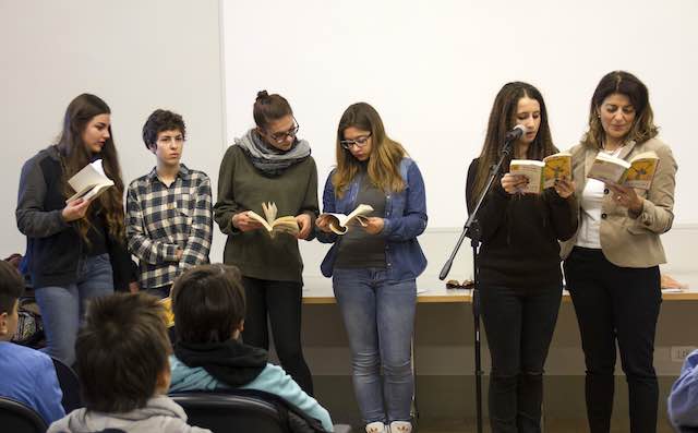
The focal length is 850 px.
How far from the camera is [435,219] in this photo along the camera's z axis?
14.7 feet

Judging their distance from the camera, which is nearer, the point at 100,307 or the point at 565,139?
the point at 100,307

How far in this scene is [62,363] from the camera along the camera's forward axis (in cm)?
254

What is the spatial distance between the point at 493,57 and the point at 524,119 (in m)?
1.28

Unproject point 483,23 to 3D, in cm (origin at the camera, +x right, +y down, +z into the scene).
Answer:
(69, -100, 439)

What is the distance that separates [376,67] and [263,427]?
292 centimetres

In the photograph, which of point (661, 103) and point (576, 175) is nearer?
point (576, 175)

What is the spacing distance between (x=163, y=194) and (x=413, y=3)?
67.3 inches

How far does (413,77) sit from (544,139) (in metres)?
1.35

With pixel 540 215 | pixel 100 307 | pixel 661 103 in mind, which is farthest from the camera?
pixel 661 103

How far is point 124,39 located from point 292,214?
5.75 ft

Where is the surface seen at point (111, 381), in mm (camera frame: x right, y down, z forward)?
(-466, 324, 1673)

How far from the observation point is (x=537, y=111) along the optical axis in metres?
3.20

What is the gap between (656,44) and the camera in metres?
4.22

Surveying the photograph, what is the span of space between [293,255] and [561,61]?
176 centimetres

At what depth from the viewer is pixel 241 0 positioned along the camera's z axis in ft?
15.1

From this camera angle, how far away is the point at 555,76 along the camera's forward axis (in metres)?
4.33

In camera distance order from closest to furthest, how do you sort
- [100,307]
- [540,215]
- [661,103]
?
1. [100,307]
2. [540,215]
3. [661,103]

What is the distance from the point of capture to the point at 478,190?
10.6 ft

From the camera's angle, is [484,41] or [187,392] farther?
[484,41]

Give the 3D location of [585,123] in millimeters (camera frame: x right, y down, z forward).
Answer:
(1195, -469, 4309)

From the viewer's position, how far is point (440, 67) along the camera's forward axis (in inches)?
175

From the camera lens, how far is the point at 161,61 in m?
4.69
